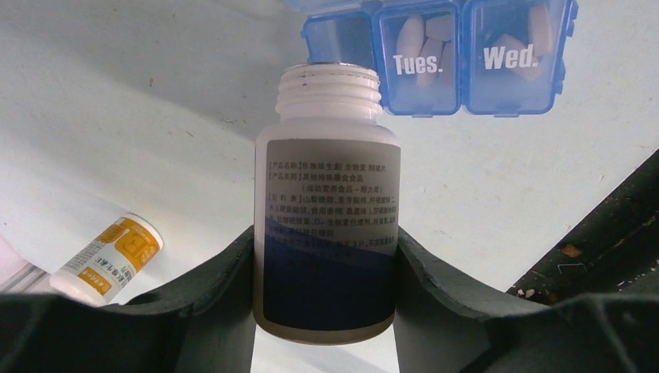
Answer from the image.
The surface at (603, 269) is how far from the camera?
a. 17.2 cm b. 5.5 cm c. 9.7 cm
a.
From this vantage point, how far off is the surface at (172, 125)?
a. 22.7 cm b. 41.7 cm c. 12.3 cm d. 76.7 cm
a.
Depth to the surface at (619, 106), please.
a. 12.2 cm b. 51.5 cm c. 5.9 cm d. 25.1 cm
a.
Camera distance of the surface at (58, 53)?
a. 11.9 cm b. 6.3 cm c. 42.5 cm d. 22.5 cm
d.
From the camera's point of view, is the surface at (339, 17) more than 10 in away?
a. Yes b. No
b.
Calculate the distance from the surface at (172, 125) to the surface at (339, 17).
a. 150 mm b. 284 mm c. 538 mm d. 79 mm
a.
